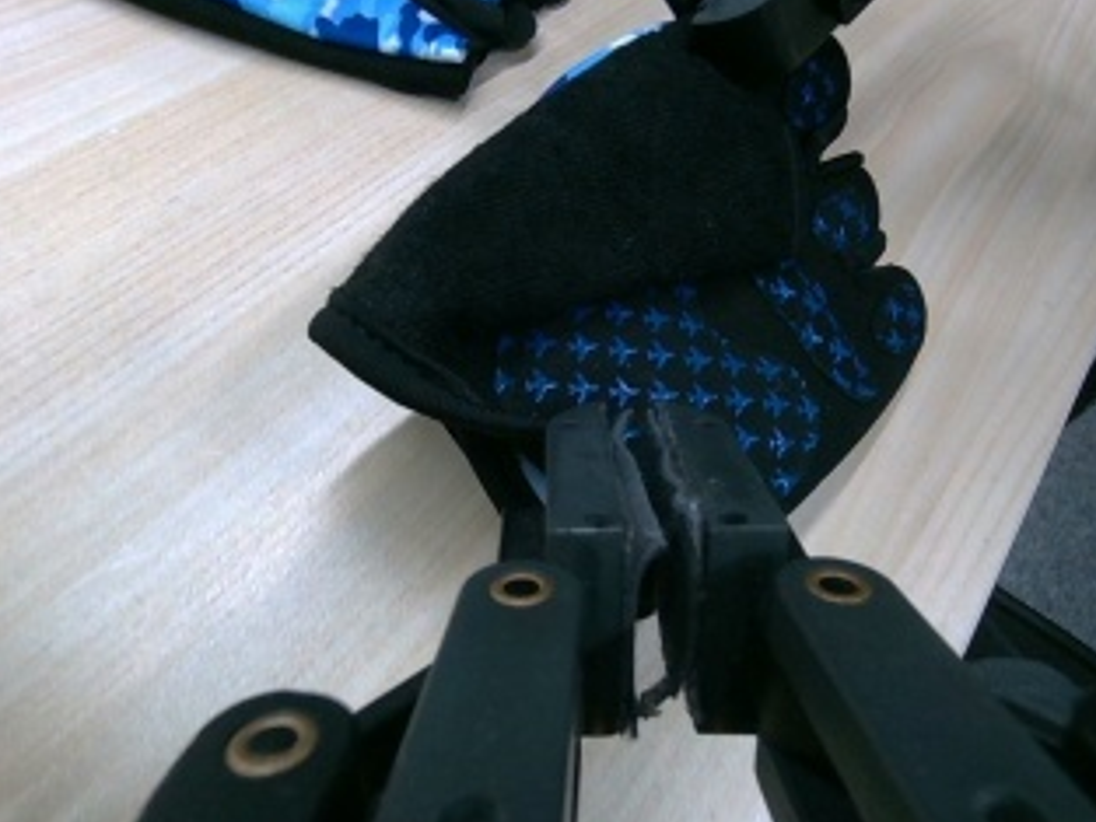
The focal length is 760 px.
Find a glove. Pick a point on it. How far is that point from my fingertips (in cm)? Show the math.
Where the fingertips would meet: pixel (635, 463), depth ~ 11.4 cm
Glove: pixel (625, 264), depth ~ 10.8 cm
Forward = object depth - fingertip depth = 10.8 - 11.4 = -0.6 cm
Right of the fingertips ~ -0.2 cm
Down from the fingertips ~ -2.9 cm
Total distance = sqrt(forward**2 + right**2 + down**2) = sqrt((-0.6)**2 + (-0.2)**2 + (-2.9)**2) = 3.0 cm
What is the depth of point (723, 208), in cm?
11.7
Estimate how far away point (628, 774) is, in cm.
11.4
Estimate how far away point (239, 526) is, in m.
0.120
